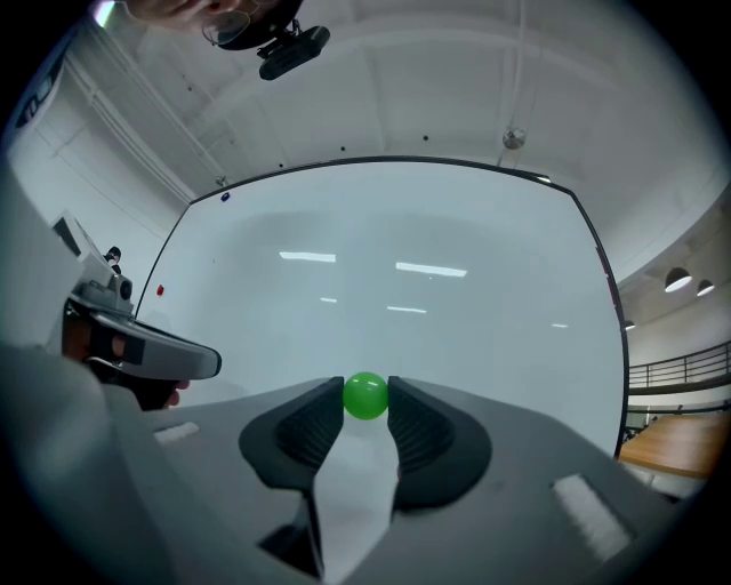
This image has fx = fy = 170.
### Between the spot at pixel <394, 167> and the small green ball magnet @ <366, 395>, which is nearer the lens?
the small green ball magnet @ <366, 395>

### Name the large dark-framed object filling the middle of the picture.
a whiteboard

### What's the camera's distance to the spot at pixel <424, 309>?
roughly 18.3 centimeters

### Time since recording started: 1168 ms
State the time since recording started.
1168 ms

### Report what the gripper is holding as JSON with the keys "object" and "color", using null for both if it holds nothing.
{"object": "ball", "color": "green"}

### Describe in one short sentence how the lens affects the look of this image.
The wide fisheye lens bends straight lines and leaves the corners dark.

